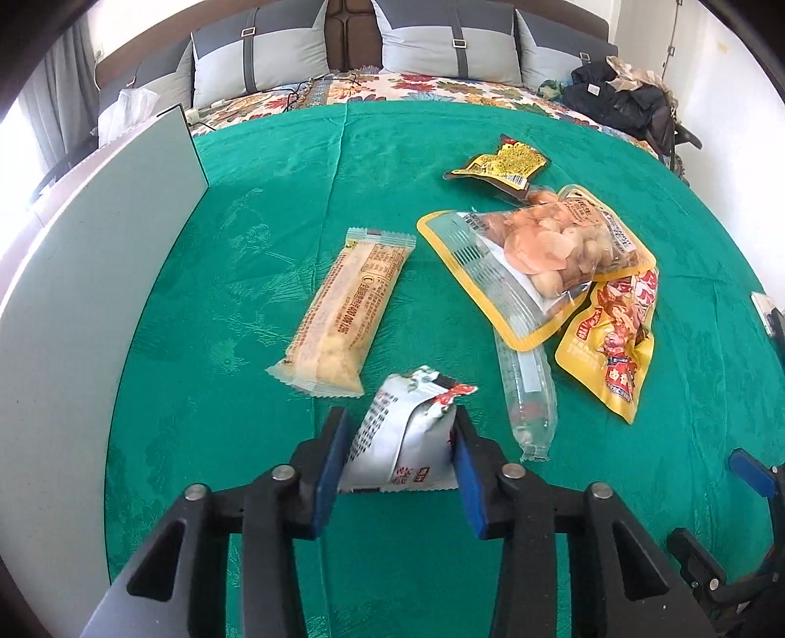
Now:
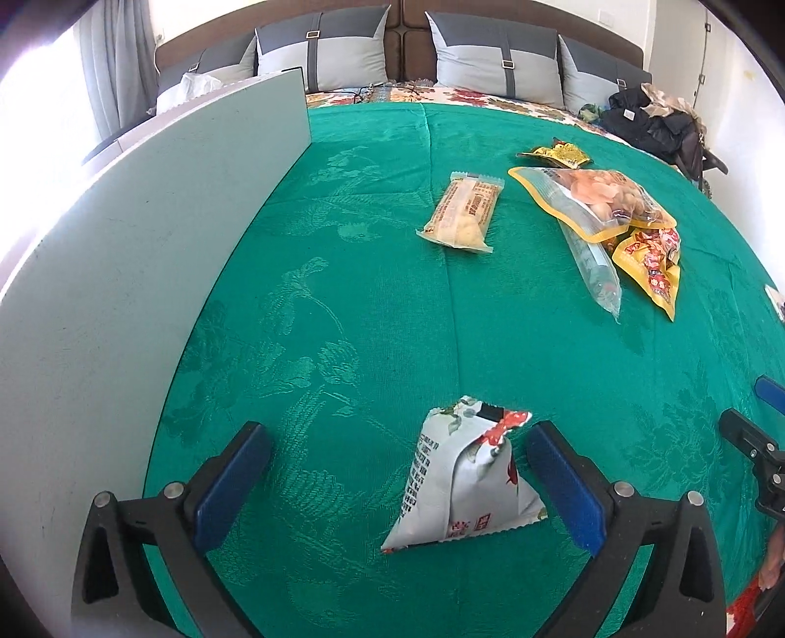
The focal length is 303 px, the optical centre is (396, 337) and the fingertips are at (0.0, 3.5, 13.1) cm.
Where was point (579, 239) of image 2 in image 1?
[505, 346]
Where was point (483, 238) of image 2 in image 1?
[356, 366]
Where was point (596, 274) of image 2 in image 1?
[519, 405]
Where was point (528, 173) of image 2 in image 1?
[445, 225]
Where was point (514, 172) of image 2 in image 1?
[426, 224]
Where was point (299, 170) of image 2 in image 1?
[187, 238]
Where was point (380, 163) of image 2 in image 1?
[269, 219]
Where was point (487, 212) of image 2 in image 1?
[375, 310]
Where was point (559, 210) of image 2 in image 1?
[482, 290]
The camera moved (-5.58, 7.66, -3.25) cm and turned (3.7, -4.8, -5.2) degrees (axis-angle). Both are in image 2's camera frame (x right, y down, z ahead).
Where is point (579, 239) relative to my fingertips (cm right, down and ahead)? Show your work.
Match in image 1: (505, 346)
Lens distortion: too large to triangulate
Estimated depth ≈ 15.8 cm
Right of the camera ≈ 11.6 cm
Down from the camera ≈ -6.2 cm
Offset = (right, down, depth) - fingertips = (11.6, -6.2, 15.8) - (0.0, 3.5, 13.1) = (11.6, -9.7, 2.7) cm
Between the fingers? no
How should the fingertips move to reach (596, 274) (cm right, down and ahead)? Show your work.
Match in image 1: (519, 405)
Lens distortion: too large to triangulate
Estimated depth ≈ 14.3 cm
Right of the camera ≈ 11.5 cm
Down from the camera ≈ -3.6 cm
Offset = (right, down, depth) - fingertips = (11.5, -3.6, 14.3) - (0.0, 3.5, 13.1) = (11.5, -7.1, 1.2) cm
Between the fingers? no
